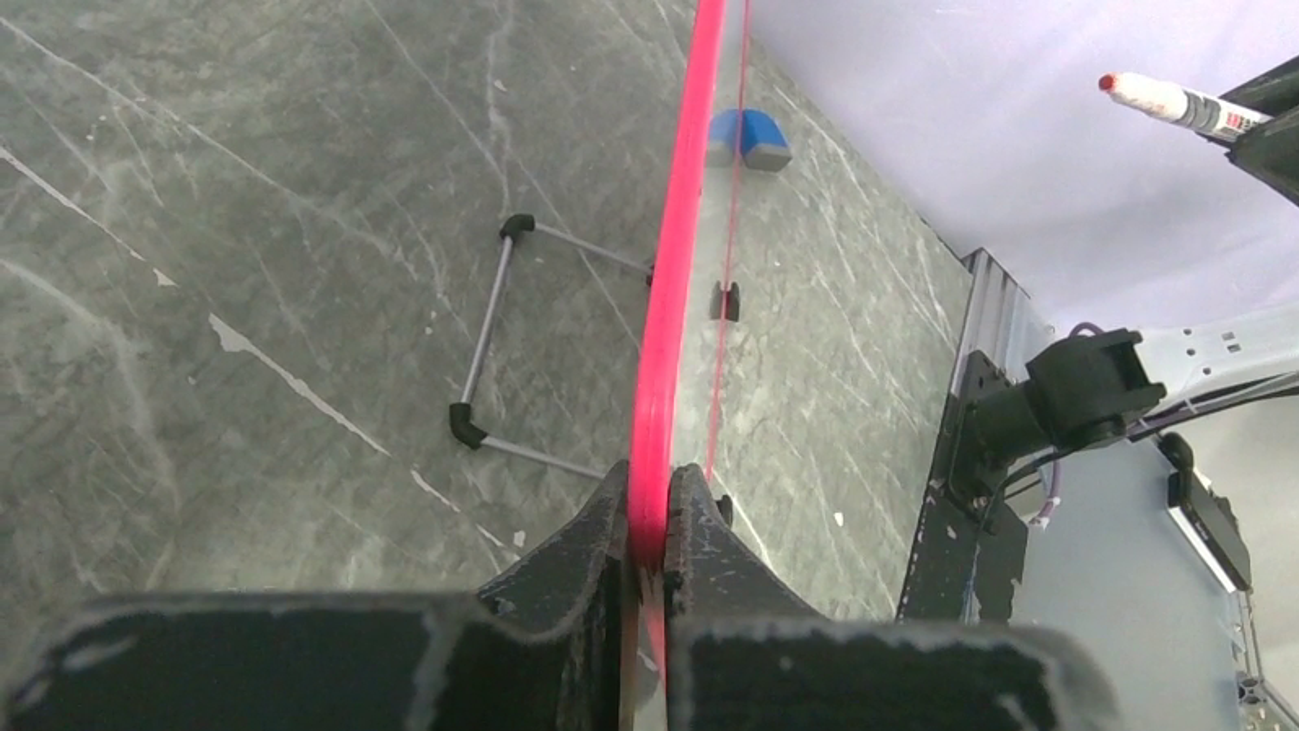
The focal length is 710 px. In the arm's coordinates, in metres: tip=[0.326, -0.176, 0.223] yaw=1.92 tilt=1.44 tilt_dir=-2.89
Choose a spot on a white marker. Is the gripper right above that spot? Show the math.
White marker: at (1215, 118)
Where the gripper would land: (392, 638)
Error right in the picture ≈ 0.142 m
Error up in the picture ≈ 0.124 m
Picture right, in the arm's axes = (cos(yaw), sin(yaw)) = (cos(1.92), sin(1.92)) = (-0.342, 0.940)
Picture up, in the arm's axes = (-sin(yaw), cos(yaw)) = (-0.940, -0.342)
Move = error right · picture right + error up · picture up = 0.142 · (-0.342, 0.940) + 0.124 · (-0.940, -0.342) = (-0.165, 0.091) m
Goal = tip + move = (0.326, -0.176) + (-0.165, 0.091) = (0.161, -0.085) m
Distance to move = √((-0.165)² + 0.091²) = 0.188 m
Lined up (within 0.02 m)? 0.188 ≥ 0.02, so no
